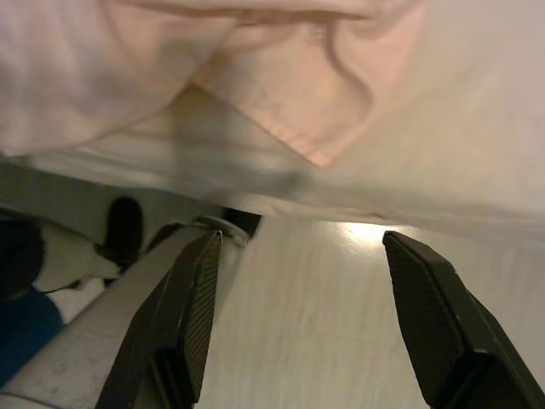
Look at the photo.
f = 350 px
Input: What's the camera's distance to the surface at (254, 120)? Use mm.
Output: The depth is 172 millimeters.
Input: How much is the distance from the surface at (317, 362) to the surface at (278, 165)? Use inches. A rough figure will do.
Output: The distance is about 23 inches.
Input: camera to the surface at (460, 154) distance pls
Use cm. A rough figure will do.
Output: Looks like 18 centimeters.
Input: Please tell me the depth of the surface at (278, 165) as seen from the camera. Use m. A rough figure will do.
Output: It's 0.19 meters away.
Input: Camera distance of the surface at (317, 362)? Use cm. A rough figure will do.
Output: 66 centimeters or so.
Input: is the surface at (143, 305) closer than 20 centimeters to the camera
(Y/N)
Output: Y
